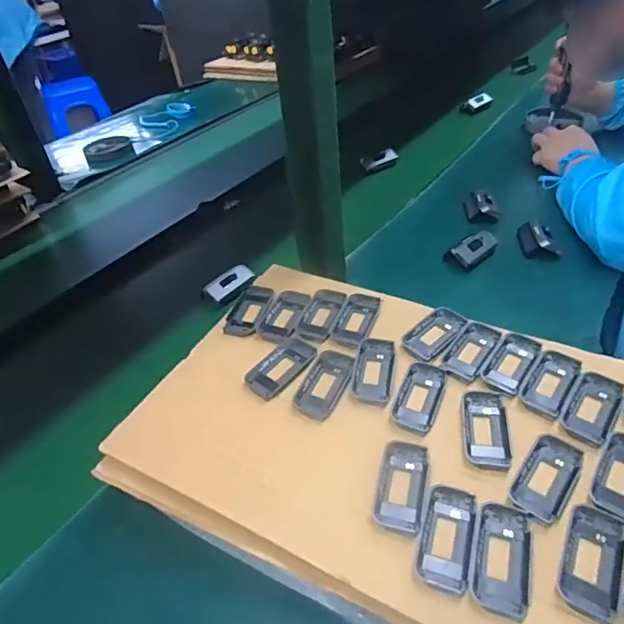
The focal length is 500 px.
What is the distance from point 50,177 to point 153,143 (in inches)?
11.60

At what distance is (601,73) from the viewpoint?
0.925m

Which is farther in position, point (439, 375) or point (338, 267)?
point (338, 267)

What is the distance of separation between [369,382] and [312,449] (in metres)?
0.089

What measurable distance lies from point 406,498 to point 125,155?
106.4 cm

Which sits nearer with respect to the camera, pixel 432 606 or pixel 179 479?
pixel 432 606

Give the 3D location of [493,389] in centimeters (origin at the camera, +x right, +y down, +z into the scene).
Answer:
(16.9, 7.2, 46.0)

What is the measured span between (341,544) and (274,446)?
100 mm

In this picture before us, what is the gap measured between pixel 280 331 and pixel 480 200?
45.1 cm

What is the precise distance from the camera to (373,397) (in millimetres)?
461

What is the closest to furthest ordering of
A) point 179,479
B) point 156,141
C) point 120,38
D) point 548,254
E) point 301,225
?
1. point 179,479
2. point 301,225
3. point 548,254
4. point 156,141
5. point 120,38

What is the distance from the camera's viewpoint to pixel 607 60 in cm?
91.2

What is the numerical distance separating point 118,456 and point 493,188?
2.297 feet

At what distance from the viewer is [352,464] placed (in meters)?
0.413

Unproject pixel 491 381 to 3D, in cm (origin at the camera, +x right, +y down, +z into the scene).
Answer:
(17.0, 6.6, 46.6)

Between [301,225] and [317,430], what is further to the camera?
[301,225]

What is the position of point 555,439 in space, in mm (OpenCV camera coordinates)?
(203, 106, 412)

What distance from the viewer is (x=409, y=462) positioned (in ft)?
1.353

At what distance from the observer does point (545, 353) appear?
19.01 inches

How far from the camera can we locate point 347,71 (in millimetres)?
1454

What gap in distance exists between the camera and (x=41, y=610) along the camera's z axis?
41.0cm

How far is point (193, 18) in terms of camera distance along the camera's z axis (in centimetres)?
177.4

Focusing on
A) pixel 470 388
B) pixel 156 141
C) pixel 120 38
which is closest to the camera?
pixel 470 388
